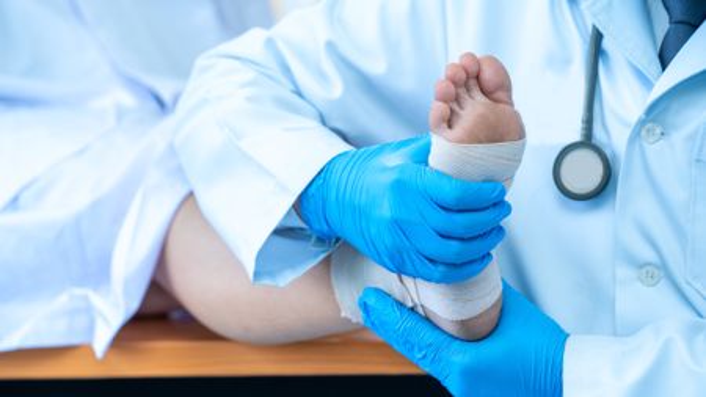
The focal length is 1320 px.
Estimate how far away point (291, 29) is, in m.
1.314
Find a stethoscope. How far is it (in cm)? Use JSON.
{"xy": [584, 152], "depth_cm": 112.5}
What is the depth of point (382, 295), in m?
1.146
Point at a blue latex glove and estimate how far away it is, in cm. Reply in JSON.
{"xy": [407, 211], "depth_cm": 106.1}
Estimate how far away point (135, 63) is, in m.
1.523
